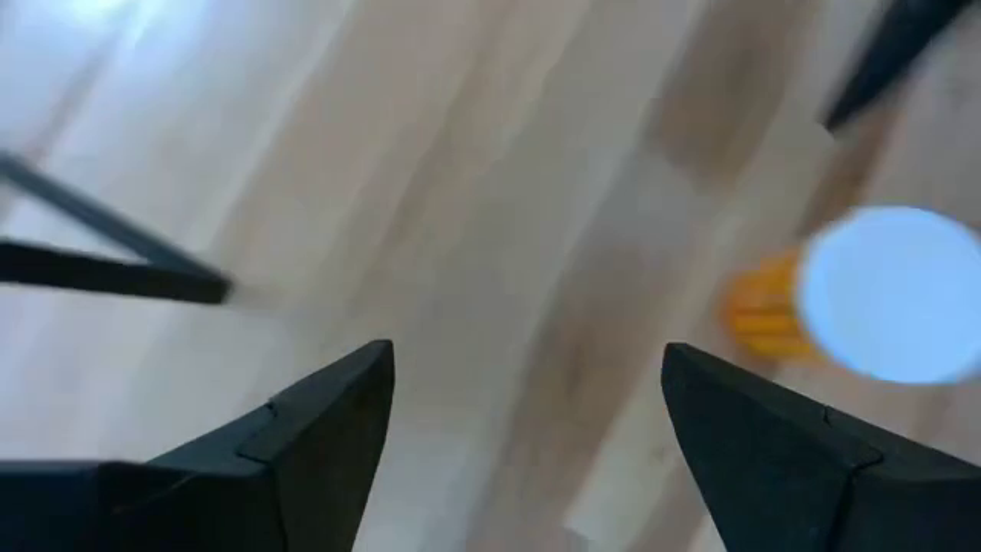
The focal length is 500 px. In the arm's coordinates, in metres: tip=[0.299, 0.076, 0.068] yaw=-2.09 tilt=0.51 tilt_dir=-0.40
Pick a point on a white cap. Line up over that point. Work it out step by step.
White cap: pixel (891, 266)
Going straight down, the gripper lands at: (536, 364)
Offset right in the picture ≈ 0.086 m
Offset up in the picture ≈ 0.024 m
Picture right, in the arm's axes = (cos(yaw), sin(yaw)) = (cos(-2.09), sin(-2.09)) = (-0.496, -0.868)
Picture up, in the arm's axes = (-sin(yaw), cos(yaw)) = (0.868, -0.496)
Move = offset right * picture right + offset up * picture up = 0.086 * (-0.496, -0.868) + 0.024 * (0.868, -0.496) = (-0.022, -0.087) m
Target = tip + move = (0.299, 0.076) + (-0.022, -0.087) = (0.277, -0.011) m
Distance to move = sqrt((-0.022)^2 + (-0.087)^2) = 0.090 m
Already lined up (within 0.02 m)? 0.090 >= 0.02, so no
